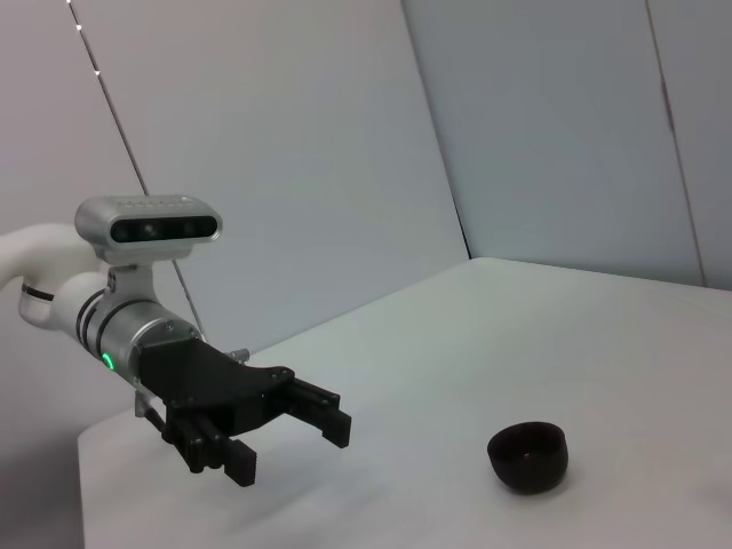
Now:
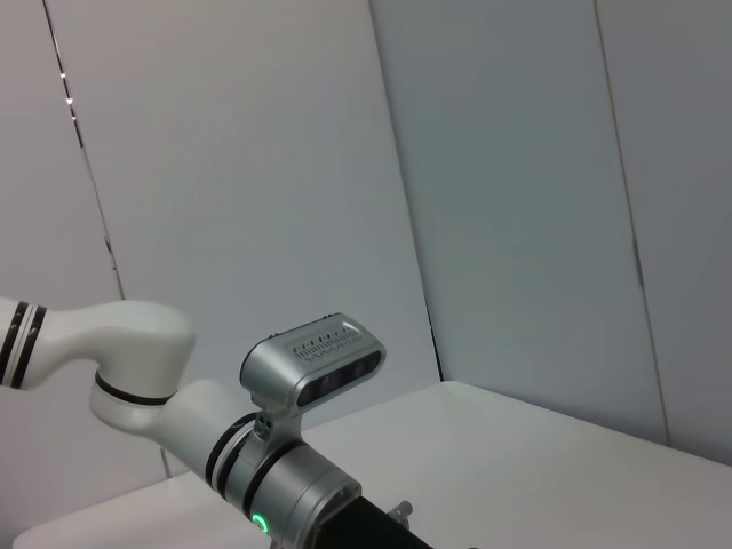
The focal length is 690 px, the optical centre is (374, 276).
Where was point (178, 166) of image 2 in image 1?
[185, 60]
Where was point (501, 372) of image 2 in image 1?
[529, 241]
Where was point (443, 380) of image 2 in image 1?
[471, 258]
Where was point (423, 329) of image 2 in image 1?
[447, 210]
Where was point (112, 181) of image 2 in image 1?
[121, 81]
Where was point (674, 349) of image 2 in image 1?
[706, 189]
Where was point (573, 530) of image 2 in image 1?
[615, 368]
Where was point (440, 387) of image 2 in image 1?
[467, 264]
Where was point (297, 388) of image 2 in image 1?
moved
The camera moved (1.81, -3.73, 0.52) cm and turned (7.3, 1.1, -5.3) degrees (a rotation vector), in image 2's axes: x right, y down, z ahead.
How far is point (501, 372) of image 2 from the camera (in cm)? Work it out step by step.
Match in image 1: (529, 241)
Lens distortion: small
With the camera's turn undone = (529, 241) rotated by (-7.3, -1.1, 5.3) degrees = (514, 343)
Parallax in y = 343 - 372 = -29 px
Pixels from centre = 343 - 276 = 67 px
Depth = (focal length × move down - pixels from centre × move ahead) / parallax = (690 × (-3.73) - 67 × 0.52) / (-29) = (-2573.7 - 34.84) / (-29) = -2608.54 / (-29) = 89.9 cm
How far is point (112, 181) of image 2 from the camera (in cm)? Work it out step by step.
Match in image 1: (121, 81)
Lens distortion: small
With the camera's turn undone = (121, 81) rotated by (-7.3, -1.1, 5.3) degrees = (128, 150)
Parallax in y = 150 - 181 = -31 px
Pixels from centre = 150 - 276 = -126 px
Depth = (focal length × move down - pixels from centre × move ahead) / parallax = (690 × (-3.73) - (-126) × 0.52) / (-31) = (-2573.7 - (-65.52)) / (-31) = -2508.18 / (-31) = 80.9 cm
